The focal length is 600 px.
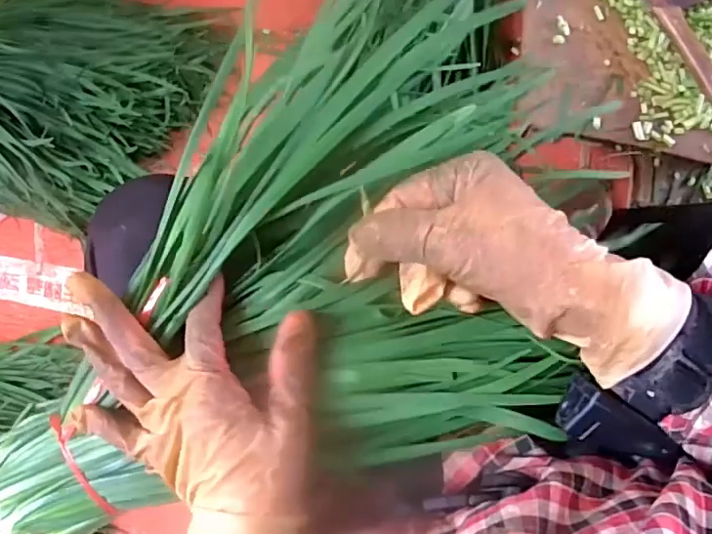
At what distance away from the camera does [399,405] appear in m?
0.32

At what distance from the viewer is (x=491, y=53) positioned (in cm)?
72.3

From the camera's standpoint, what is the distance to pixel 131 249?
0.37m

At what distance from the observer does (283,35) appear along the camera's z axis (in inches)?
28.28

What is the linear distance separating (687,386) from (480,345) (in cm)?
11.5

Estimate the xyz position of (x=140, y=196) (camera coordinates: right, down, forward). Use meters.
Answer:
(-0.138, -0.048, 0.369)

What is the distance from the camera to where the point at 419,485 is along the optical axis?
12.99 inches

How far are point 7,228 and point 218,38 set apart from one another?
415 millimetres

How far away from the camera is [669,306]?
0.24m

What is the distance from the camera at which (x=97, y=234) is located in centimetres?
37.2

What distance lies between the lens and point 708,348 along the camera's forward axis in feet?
0.81

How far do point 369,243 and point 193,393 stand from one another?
116 millimetres

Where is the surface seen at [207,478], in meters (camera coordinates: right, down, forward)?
(-0.076, 0.107, 0.286)

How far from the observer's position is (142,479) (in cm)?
32.9

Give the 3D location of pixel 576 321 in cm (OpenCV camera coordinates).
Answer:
(10.0, 2.3, 26.0)
